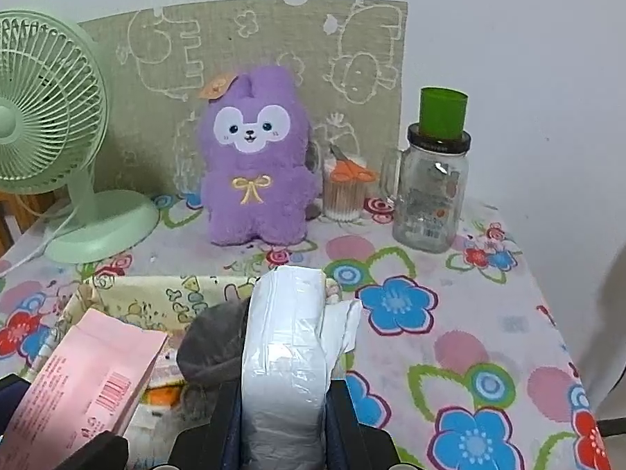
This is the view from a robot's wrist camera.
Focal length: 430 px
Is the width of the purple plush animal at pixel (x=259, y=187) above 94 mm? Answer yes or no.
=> yes
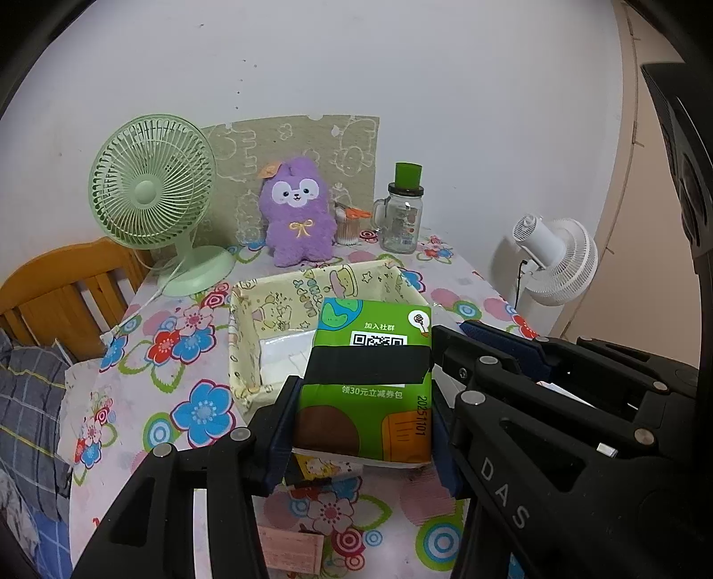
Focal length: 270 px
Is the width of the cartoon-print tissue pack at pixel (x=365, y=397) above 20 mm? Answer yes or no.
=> yes
